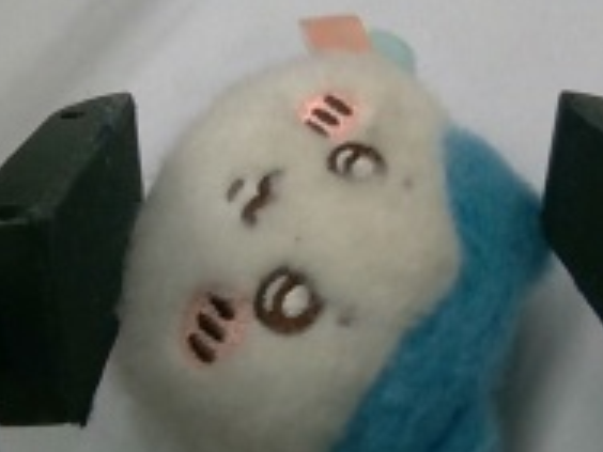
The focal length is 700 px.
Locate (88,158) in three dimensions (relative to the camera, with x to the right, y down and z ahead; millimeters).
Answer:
(-25, -8, 82)

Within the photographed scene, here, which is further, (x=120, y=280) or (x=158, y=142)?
(x=158, y=142)

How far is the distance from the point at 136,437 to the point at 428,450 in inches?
1.95

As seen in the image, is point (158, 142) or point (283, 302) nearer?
point (283, 302)

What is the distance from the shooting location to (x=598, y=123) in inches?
3.45

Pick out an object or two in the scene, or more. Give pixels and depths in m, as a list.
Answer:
- plush toy (319, 299): 0.088 m

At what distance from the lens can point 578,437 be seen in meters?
0.104

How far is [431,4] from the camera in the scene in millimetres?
141

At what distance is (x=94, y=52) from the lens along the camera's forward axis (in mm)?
145

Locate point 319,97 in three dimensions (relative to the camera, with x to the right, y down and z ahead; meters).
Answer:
(0.002, -0.017, 0.092)

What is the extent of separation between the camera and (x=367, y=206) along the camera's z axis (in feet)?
0.297

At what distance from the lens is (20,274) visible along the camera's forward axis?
70 mm

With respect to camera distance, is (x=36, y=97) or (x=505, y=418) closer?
(x=505, y=418)

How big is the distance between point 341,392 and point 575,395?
4.4 centimetres

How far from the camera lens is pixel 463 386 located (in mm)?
82

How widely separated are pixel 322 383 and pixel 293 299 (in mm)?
11

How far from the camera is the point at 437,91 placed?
0.433 ft
